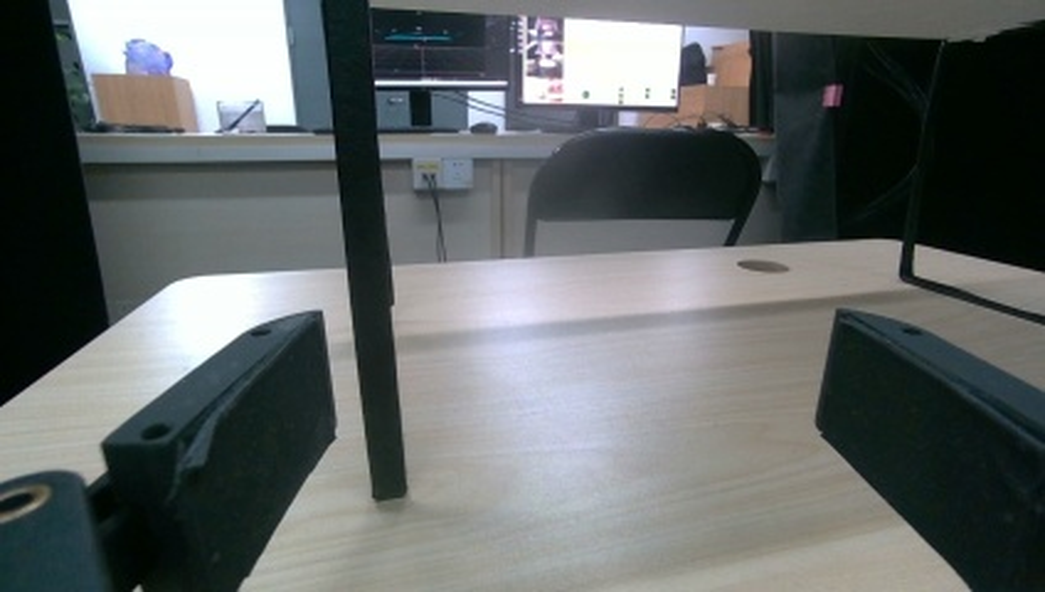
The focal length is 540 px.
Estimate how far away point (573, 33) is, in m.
1.754
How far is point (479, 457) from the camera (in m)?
0.228
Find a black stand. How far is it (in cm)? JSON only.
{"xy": [370, 247], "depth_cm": 17.0}
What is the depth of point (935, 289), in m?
0.454
